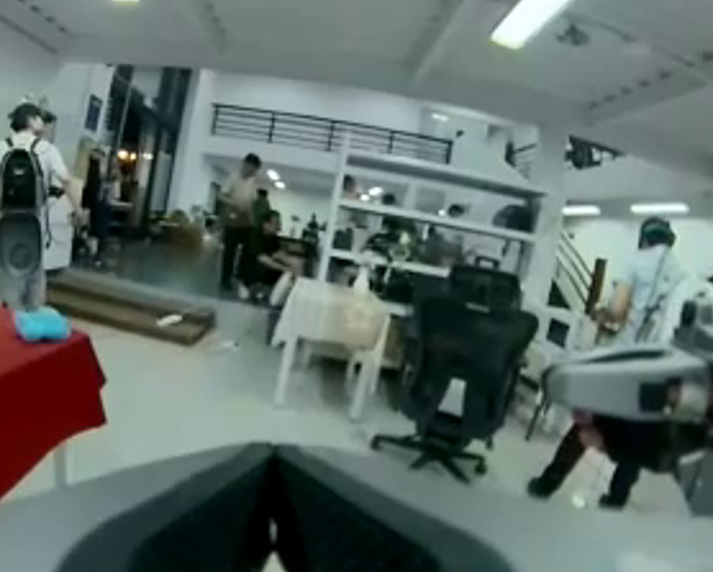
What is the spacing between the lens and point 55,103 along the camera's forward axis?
321.2 cm

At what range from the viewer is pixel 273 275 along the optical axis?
401.5 cm

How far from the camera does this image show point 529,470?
2291 mm

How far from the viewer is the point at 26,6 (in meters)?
2.27

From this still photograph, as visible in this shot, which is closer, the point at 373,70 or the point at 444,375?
the point at 444,375

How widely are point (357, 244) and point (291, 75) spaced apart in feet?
6.01

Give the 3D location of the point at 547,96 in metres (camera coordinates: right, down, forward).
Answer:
(2.077, -1.933, 3.772)

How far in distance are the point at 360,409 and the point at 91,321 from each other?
2397 mm

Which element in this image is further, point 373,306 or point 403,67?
point 403,67

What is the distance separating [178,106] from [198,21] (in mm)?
2282

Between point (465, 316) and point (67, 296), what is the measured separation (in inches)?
138.32

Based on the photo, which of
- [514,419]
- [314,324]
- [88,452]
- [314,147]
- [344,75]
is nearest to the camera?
[88,452]

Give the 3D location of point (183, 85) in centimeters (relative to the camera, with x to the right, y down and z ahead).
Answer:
(-226.2, -275.0, 449.4)

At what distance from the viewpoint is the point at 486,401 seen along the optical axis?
178.7 centimetres

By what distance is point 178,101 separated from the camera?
4520 millimetres

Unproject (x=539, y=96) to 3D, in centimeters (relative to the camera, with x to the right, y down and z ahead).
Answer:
(198.4, -192.5, 376.5)

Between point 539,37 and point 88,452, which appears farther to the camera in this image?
point 539,37

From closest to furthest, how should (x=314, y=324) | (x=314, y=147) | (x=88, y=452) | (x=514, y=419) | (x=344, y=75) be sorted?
(x=88, y=452) < (x=314, y=324) < (x=514, y=419) < (x=344, y=75) < (x=314, y=147)

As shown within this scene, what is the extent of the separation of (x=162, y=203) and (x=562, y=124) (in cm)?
486.8

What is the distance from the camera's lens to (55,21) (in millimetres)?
2657

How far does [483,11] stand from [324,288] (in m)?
2.35

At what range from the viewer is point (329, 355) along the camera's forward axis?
11.036 ft

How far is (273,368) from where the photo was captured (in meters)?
3.06
